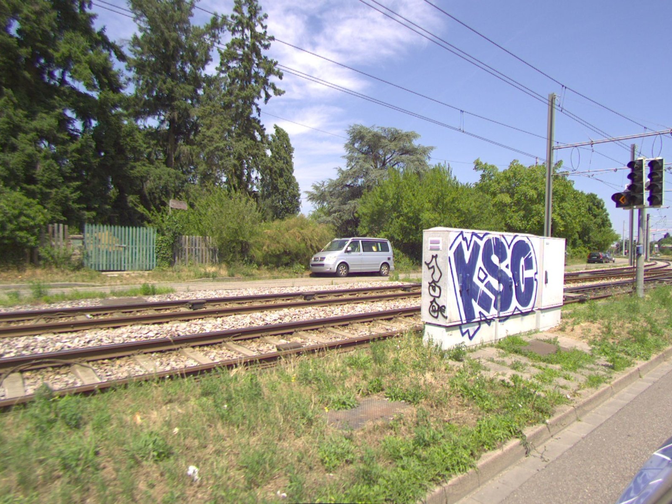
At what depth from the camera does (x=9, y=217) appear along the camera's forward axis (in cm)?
1405

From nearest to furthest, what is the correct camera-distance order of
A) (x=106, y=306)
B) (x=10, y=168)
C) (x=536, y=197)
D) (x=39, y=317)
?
(x=39, y=317) < (x=106, y=306) < (x=10, y=168) < (x=536, y=197)

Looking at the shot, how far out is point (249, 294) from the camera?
1132 cm

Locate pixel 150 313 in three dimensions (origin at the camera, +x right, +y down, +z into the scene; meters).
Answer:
(-3.82, 1.22, 8.59)

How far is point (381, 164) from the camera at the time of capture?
53.8 m

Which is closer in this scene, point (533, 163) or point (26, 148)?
point (26, 148)

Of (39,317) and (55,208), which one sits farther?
(55,208)

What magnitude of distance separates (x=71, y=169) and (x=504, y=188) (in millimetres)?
38364

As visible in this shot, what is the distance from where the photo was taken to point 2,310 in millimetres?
8044

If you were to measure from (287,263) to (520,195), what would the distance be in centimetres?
2714

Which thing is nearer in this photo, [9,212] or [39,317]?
[39,317]

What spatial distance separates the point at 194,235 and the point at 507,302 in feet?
57.9

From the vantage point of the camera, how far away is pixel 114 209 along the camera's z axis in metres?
24.1

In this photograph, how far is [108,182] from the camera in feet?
76.7

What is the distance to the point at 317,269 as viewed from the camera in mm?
20062

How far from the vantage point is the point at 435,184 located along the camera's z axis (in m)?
28.1

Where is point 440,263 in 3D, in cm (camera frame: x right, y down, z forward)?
(122, 13, 487)

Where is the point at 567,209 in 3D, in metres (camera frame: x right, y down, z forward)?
(22.03, -3.91, 39.80)

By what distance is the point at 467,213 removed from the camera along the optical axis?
29.0 metres

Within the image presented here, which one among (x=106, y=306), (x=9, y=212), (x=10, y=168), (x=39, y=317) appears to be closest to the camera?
(x=39, y=317)

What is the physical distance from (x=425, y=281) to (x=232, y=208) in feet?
49.6

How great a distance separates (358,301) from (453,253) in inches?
246

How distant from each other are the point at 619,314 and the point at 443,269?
464 centimetres
